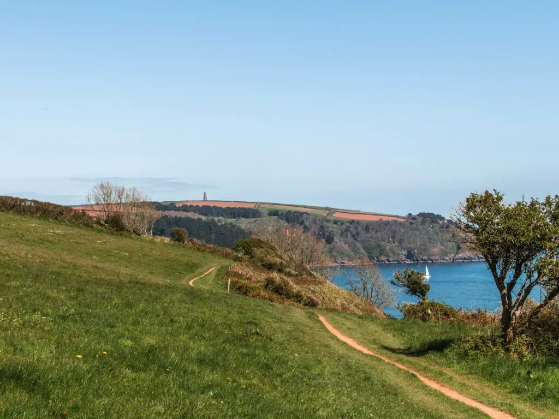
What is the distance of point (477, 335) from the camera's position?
2395cm

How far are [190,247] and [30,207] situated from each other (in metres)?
25.0

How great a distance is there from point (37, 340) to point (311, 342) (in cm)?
1450

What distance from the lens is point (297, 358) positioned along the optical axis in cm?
1662

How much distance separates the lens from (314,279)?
7006 centimetres

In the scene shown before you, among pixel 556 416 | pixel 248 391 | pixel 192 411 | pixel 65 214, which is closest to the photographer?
pixel 192 411

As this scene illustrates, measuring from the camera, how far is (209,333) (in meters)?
17.1

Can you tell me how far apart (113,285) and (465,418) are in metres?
19.1

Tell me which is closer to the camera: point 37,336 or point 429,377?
point 37,336

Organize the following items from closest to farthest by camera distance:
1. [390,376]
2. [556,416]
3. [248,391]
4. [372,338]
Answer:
[248,391] < [556,416] < [390,376] < [372,338]

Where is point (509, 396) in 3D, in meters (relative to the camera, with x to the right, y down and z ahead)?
(9.34, 7.60, 18.56)

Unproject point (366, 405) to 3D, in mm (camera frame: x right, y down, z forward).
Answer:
(2391, 5374, 12531)

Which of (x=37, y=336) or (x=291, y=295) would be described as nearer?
(x=37, y=336)

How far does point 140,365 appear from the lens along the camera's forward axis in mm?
11250

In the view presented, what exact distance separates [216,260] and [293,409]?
60165mm

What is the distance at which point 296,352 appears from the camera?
59.5 feet

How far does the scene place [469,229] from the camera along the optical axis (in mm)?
23266

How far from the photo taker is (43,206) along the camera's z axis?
216 feet

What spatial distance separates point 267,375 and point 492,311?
103ft

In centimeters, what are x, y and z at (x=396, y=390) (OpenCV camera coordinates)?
(430, 667, 1683)

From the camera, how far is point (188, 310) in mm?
21625

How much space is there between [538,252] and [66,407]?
69.2 feet

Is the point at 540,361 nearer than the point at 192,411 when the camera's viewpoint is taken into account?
No
